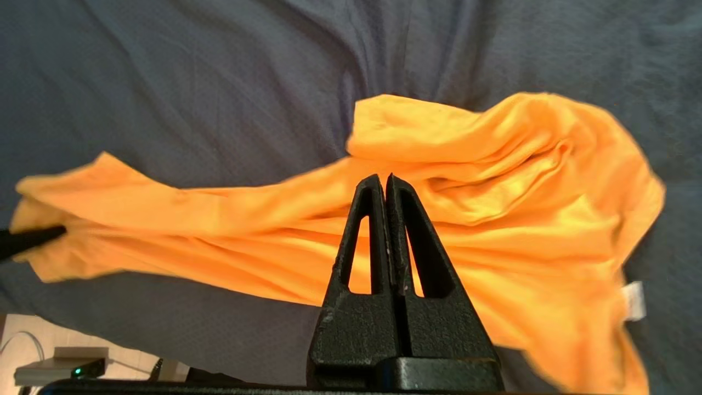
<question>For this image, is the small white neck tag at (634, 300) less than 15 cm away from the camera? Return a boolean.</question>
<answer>False</answer>
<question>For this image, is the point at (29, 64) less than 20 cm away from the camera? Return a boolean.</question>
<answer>False</answer>
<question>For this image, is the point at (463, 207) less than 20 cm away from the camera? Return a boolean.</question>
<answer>False</answer>
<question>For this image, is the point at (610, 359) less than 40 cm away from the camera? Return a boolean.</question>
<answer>True</answer>
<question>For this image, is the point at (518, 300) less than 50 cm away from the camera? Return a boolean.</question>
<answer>True</answer>
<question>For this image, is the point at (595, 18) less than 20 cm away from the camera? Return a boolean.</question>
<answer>False</answer>
